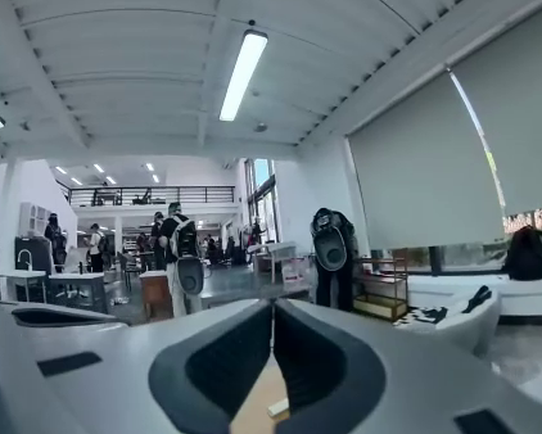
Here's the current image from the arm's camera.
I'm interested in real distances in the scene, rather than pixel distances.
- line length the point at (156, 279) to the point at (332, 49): 3.34 metres.
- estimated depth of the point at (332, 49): 1.53 metres.
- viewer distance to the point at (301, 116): 2.71 metres.
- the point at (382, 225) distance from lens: 2.40 metres.
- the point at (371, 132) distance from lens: 2.35 metres.
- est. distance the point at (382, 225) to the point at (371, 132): 1.27 metres.
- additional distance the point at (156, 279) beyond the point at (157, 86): 0.53 metres.
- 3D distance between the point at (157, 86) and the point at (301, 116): 2.00 metres.
